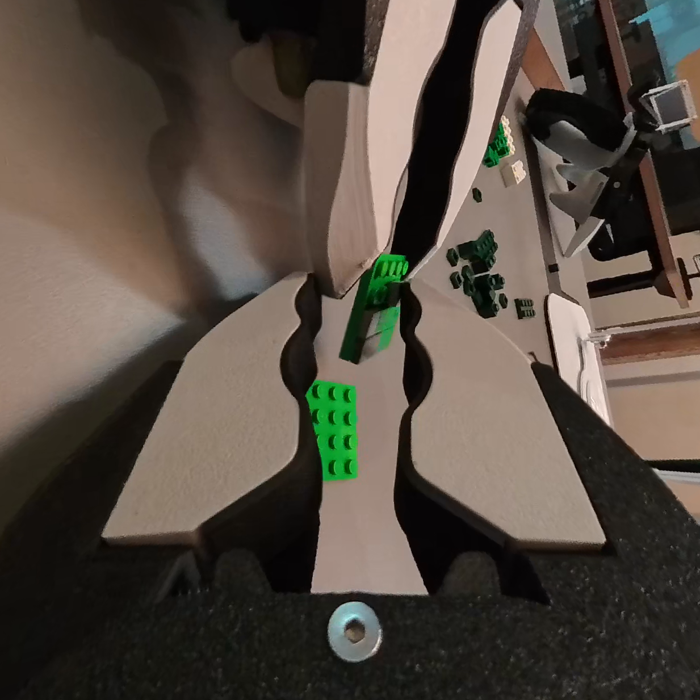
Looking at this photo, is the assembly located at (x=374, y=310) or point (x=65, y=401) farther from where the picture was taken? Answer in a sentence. My answer is the assembly located at (x=374, y=310).
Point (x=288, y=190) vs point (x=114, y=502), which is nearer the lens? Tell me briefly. Going with point (x=114, y=502).
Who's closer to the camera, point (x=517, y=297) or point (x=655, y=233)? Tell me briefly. Point (x=517, y=297), I think.
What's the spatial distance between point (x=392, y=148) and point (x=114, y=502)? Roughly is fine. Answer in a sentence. They're about 9 cm apart.
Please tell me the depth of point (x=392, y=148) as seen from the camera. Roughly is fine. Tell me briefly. Estimated at 11 cm.
